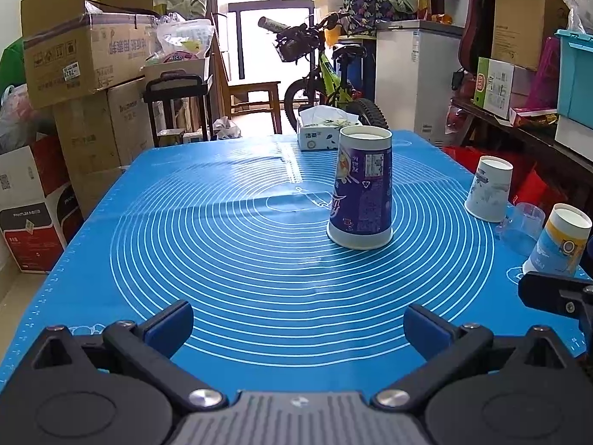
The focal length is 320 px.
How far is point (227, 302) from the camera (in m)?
0.295
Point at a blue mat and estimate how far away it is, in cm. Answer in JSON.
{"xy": [236, 248], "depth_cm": 36.6}
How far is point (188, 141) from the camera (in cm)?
97.8
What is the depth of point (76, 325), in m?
0.255
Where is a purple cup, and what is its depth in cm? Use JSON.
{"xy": [360, 188], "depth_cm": 32.9}
